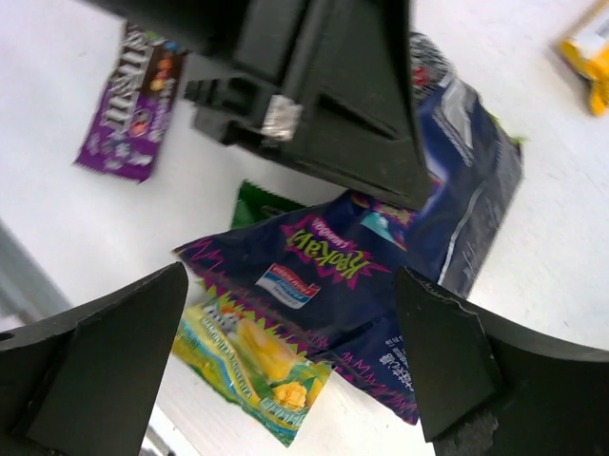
Q: What distance separates the purple candy pack at 129,105 from the camera?
[A] 11.7 cm
[B] 27.7 cm
[C] 42.6 cm
[D] 18.0 cm
A: B
Q: What distance separates the spot at 226,412 from the camera?
[A] 14.5 cm
[B] 6.9 cm
[C] 30.3 cm
A: C
Q: What distance separates the spot at 363,177 from the camera?
[A] 25.2 cm
[B] 13.5 cm
A: B
Q: What distance separates the yellow-orange bar at 590,57 from the camera?
[A] 38.1 cm
[B] 78.7 cm
[C] 26.5 cm
[D] 54.7 cm
A: C
Q: What distance separates the spot at 319,413 from the camera?
[A] 45.2 cm
[B] 30.2 cm
A: B
